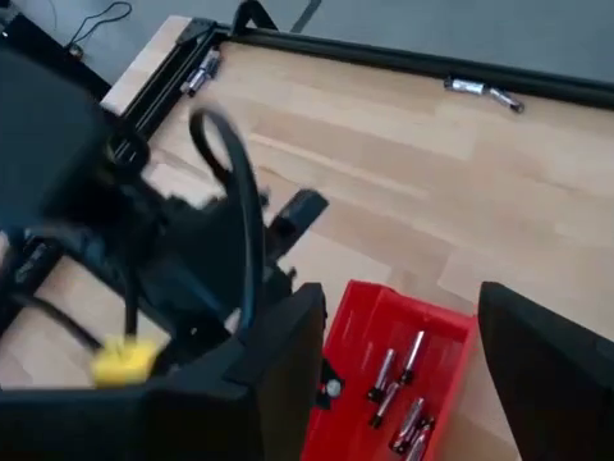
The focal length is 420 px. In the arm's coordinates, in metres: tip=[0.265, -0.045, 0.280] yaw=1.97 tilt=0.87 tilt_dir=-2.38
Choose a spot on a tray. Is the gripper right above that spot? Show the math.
Tray: at (390, 319)
Where the gripper would land: (515, 384)
Gap right in the image ≈ -0.101 m
Gap up in the image ≈ 0.059 m
Image right, in the arm's axes = (cos(yaw), sin(yaw)) = (cos(1.97), sin(1.97)) = (-0.389, 0.921)
Image up, in the arm's axes = (-sin(yaw), cos(yaw)) = (-0.921, -0.389)
Move = gap right × image right + gap up × image up = -0.101 × (-0.389, 0.921) + 0.059 × (-0.921, -0.389) = (-0.015, -0.116) m
Target = tip + move = (0.265, -0.045) + (-0.015, -0.116) = (0.250, -0.161) m
Length of the move = √((-0.015)² + (-0.116)²) = 0.117 m
Lined up (within 0.02 m)? 0.117 ≥ 0.02, so no
